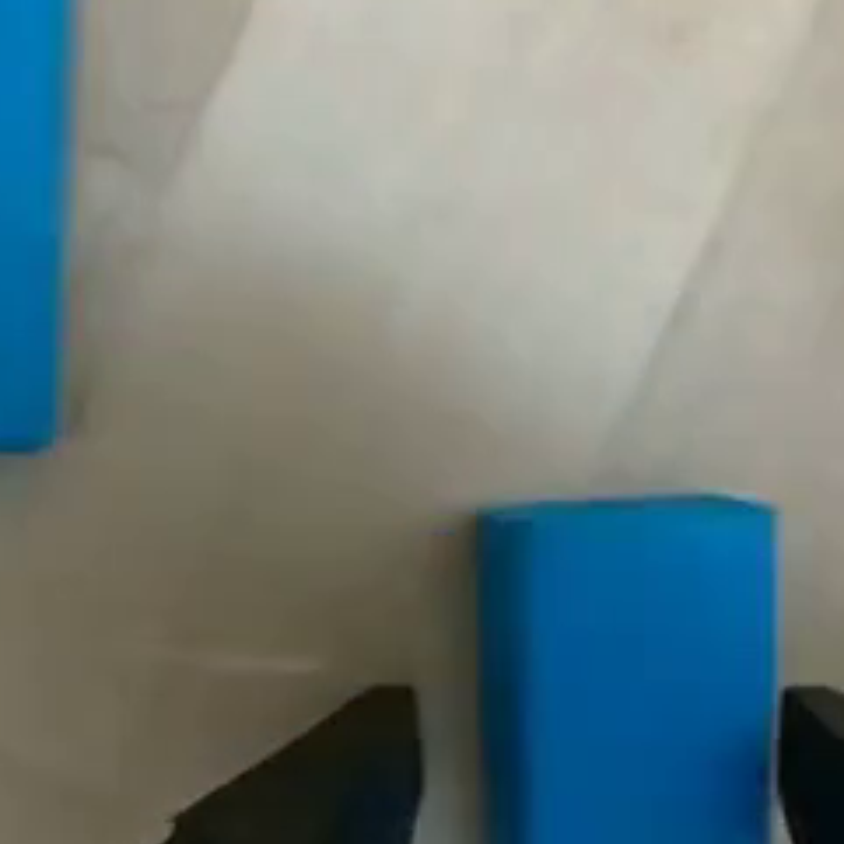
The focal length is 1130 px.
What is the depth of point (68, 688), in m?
0.09
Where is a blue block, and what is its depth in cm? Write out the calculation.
Position in the image: (625, 789)
Opposite edges: (488, 826), (768, 826)
Size in the image = 768 − 488 = 280 px
True size ≈ 2.4 cm
Distance from the camera = focal length × true size / size in the image = 1130 × 2.4 / 280 = 9.7 cm
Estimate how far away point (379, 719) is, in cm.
9.5
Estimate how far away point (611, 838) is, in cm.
9.5
